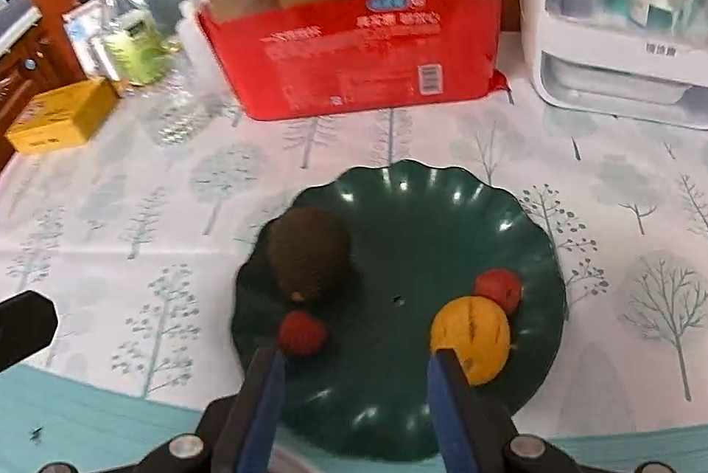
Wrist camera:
Query: To slide the yellow fruit @ (469, 326) toward the centre of the photo, which side of it should you push on, left or right? Return JSON.
Result: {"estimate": "right"}
Query: If a pointer landed on the brown fuzzy fruit @ (309, 243) when it was meant for the yellow fruit @ (469, 326), which direction would correct it, left or right? Return JSON.
Result: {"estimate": "right"}
